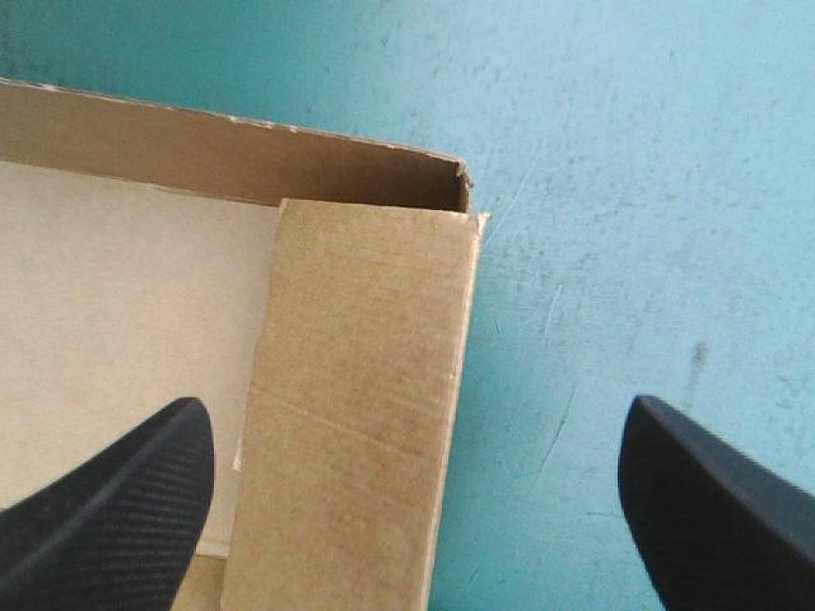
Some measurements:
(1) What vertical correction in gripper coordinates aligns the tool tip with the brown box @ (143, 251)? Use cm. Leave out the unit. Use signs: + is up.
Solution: -3.1
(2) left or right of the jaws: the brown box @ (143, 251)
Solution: left
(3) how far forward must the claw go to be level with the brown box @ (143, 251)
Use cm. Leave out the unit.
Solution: 20.9
